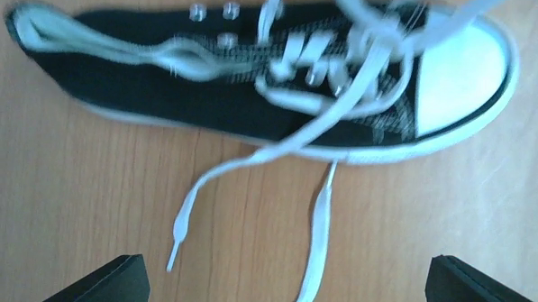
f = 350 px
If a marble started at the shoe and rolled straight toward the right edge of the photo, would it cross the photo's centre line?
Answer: no
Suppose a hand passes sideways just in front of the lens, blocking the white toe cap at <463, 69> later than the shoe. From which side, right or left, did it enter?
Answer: left
